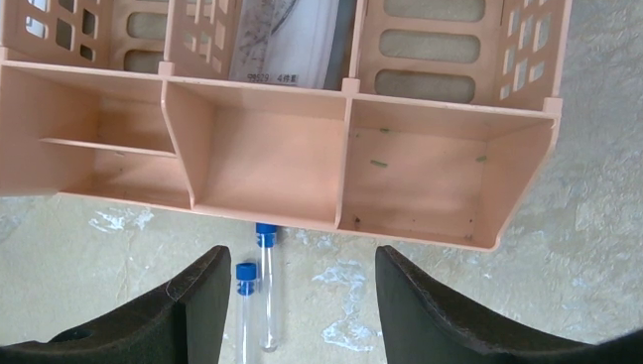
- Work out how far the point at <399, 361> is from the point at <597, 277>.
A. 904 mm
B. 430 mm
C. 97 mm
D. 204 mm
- D
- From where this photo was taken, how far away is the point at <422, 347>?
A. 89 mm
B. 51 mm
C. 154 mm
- A
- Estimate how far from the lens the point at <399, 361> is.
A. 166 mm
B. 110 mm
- B
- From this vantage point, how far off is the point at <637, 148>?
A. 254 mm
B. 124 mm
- A
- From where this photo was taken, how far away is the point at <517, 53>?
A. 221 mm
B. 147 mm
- A
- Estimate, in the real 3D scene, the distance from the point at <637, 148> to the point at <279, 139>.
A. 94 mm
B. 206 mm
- B
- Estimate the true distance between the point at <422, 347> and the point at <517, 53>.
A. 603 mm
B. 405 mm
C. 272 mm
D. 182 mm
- D
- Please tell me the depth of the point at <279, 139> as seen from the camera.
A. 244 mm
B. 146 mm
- A
